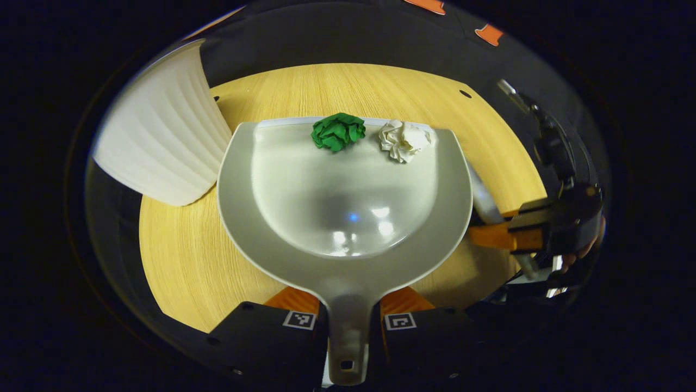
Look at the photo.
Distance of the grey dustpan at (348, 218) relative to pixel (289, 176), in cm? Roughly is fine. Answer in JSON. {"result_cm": 6}
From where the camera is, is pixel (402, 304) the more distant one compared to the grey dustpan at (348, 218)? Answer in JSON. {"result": false}
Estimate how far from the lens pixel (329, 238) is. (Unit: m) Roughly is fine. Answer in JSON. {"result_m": 0.13}
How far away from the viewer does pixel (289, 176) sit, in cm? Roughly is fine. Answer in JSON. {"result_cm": 14}
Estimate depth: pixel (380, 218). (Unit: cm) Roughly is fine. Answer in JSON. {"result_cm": 13}
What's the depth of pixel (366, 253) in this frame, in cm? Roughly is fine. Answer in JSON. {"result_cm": 12}
